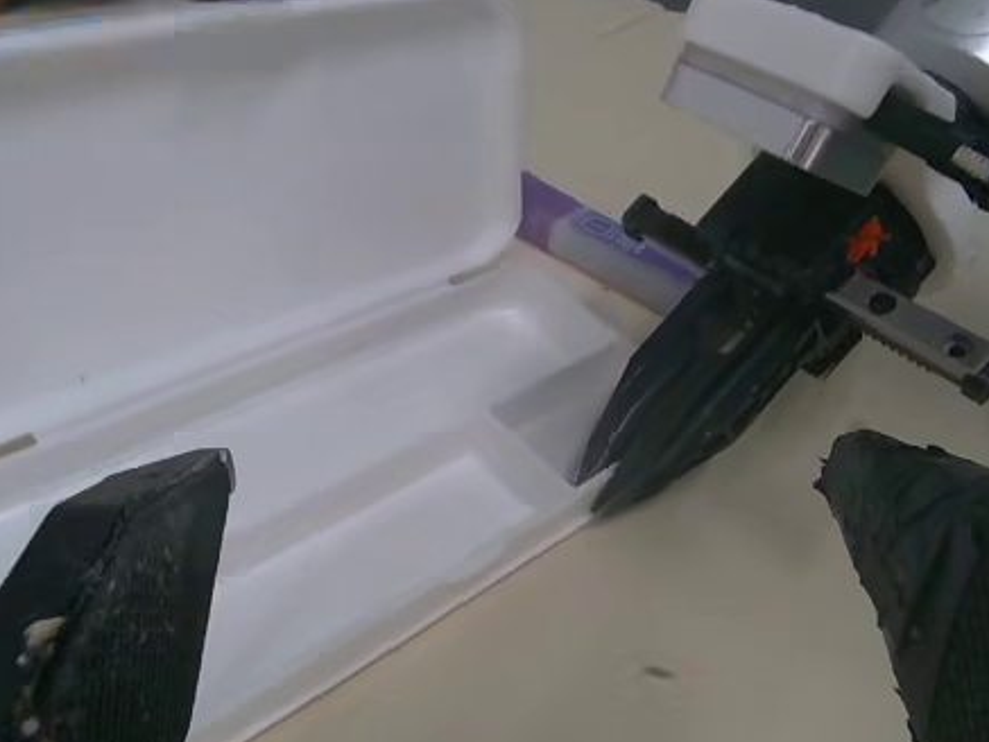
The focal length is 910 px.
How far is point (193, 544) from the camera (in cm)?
8.9
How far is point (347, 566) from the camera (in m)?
0.220
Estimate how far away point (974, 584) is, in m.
0.076
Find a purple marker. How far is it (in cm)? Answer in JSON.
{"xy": [596, 240], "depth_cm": 34.4}
